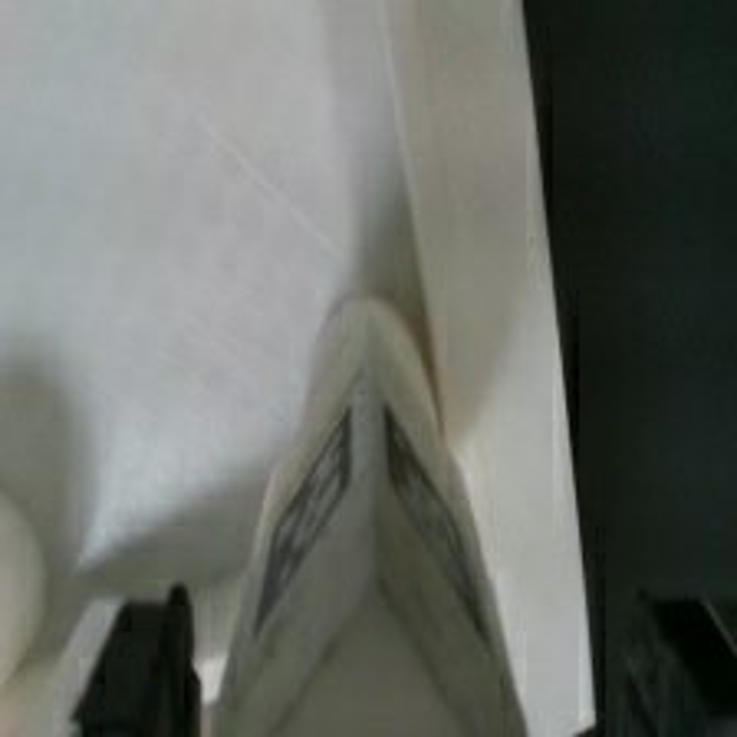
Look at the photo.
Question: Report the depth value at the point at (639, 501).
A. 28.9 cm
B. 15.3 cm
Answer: B

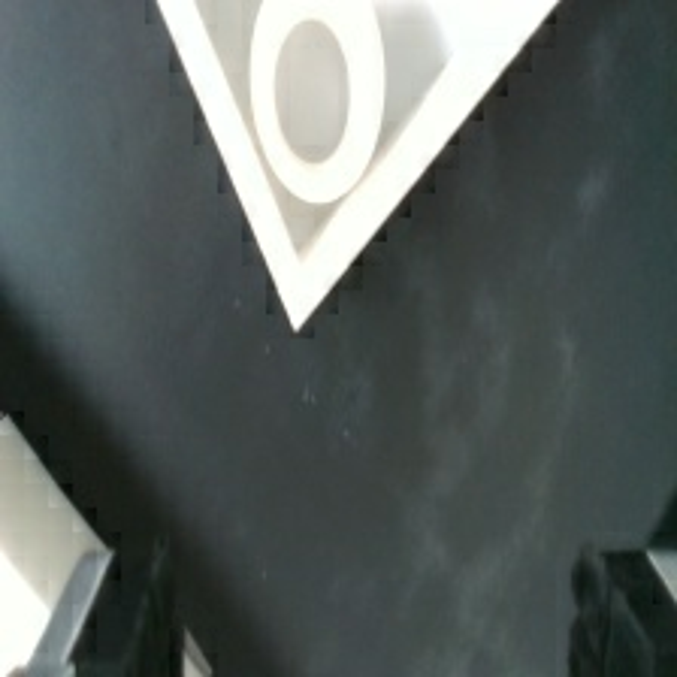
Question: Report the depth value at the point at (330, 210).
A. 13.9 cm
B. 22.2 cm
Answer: A

